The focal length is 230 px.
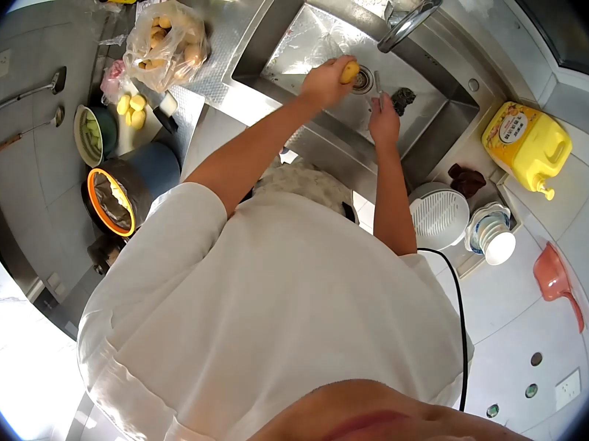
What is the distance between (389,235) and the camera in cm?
45.3

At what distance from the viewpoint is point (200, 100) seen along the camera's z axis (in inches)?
22.38

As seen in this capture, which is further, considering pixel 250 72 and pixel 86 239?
pixel 86 239

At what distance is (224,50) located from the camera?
472 millimetres

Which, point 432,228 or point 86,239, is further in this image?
point 86,239

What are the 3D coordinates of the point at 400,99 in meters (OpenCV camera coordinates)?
(0.350, -0.398, 0.611)

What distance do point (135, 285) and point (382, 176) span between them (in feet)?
1.613

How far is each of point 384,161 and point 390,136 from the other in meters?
0.060

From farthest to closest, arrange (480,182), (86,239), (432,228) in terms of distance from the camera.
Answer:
(86,239), (432,228), (480,182)

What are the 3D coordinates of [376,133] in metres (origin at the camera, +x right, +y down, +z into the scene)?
(0.189, -0.198, 0.471)

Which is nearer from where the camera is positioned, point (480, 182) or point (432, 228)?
point (480, 182)

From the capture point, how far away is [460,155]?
1.714 feet

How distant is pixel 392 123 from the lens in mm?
448

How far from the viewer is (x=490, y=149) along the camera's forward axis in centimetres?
42.4

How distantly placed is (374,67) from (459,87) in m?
0.293

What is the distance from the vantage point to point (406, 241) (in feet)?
1.451

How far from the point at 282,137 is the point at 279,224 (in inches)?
6.24

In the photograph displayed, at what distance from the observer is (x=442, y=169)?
22.09 inches

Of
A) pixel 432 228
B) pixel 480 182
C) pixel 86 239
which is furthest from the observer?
pixel 86 239

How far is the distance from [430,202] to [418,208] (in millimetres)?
43

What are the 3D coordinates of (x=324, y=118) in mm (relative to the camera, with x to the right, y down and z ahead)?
(101, -338, 697)

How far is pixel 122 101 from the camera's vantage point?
545 millimetres

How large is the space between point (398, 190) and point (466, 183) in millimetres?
295
